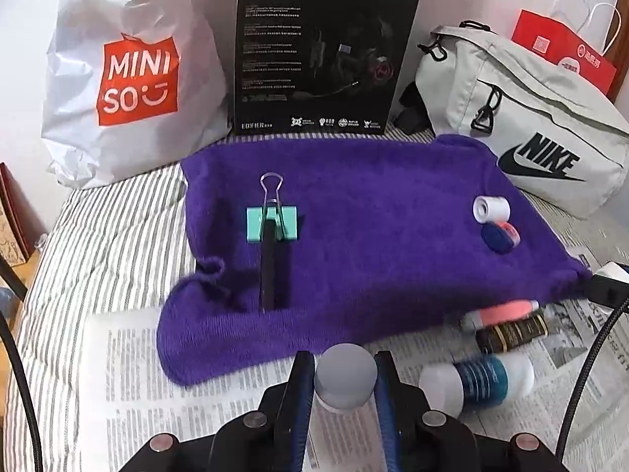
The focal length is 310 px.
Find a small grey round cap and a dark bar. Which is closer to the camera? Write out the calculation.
Small grey round cap: at (346, 378), depth ~ 10.4 cm
Dark bar: at (512, 335), depth ~ 22.1 cm
Comparison: 10.4 < 22.1
Answer: small grey round cap
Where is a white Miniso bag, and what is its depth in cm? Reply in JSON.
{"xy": [130, 67], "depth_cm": 18.0}
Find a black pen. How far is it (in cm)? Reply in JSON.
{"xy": [269, 274], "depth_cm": 20.3}
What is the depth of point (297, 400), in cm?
8.6
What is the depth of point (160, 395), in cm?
16.5
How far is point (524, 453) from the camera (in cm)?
5.8
